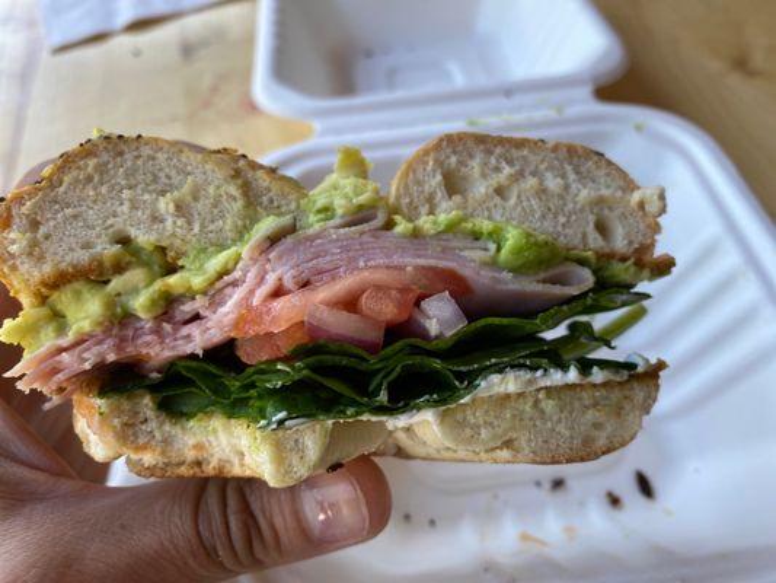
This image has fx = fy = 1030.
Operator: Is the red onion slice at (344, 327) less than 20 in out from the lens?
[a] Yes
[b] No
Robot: [a]
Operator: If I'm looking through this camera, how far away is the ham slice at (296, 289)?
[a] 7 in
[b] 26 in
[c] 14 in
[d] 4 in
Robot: [a]
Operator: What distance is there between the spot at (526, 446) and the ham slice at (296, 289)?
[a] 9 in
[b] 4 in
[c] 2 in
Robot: [c]
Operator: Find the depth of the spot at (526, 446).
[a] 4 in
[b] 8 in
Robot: [b]
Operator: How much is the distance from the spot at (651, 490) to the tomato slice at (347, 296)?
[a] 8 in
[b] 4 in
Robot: [b]
